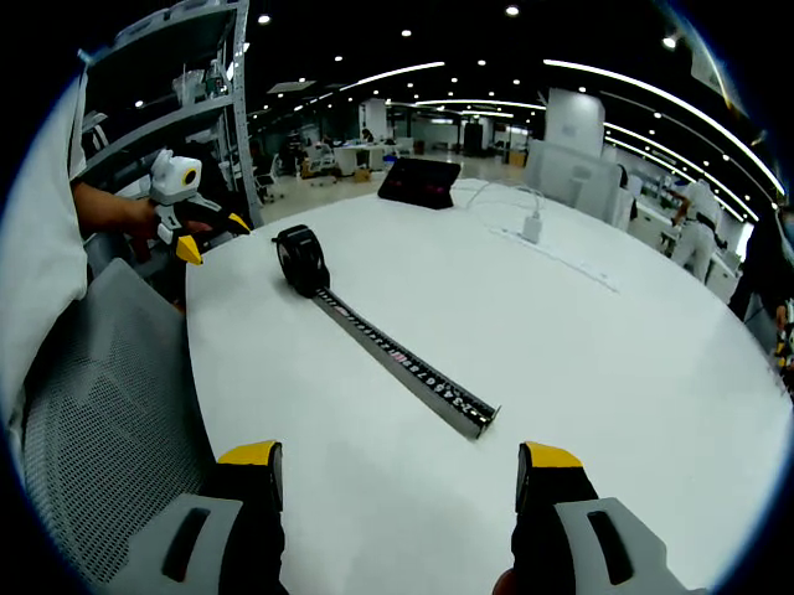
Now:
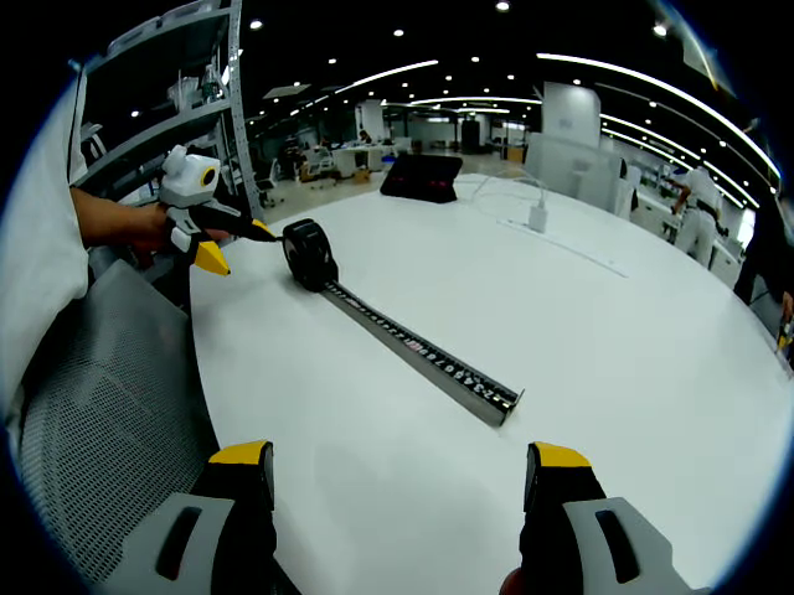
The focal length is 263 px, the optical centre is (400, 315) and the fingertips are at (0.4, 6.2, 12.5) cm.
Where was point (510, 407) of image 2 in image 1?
[486, 422]
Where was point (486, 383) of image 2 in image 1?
[465, 397]
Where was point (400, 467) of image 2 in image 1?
[382, 473]
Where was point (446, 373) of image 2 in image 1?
[427, 386]
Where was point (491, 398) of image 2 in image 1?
[469, 412]
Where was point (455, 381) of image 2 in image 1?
[436, 394]
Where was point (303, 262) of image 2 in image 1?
[296, 267]
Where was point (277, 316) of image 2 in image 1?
[269, 319]
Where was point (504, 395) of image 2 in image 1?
[481, 410]
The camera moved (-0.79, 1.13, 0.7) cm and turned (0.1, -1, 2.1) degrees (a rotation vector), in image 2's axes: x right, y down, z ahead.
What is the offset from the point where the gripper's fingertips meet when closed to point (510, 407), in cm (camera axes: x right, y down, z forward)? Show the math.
Match in image 1: (486, 422)
Lens distortion: too large to triangulate
Depth by eye ≈ 17.0 cm
Right of the camera ≈ 7.9 cm
Down from the camera ≈ 6.6 cm
Offset = (right, down, depth) − fingertips = (7.9, 6.6, 17.0) − (0.4, 6.2, 12.5) = (7.5, 0.4, 4.5) cm
Is that point where the fingertips would close? no
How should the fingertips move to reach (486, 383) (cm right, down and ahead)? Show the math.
Match in image 1: (465, 397)
Lens distortion: too large to triangulate
Depth by eye ≈ 19.0 cm
Right of the camera ≈ 6.7 cm
Down from the camera ≈ 5.3 cm
Offset = (right, down, depth) − fingertips = (6.7, 5.3, 19.0) − (0.4, 6.2, 12.5) = (6.3, -0.9, 6.5) cm
Is that point where the fingertips would close? no
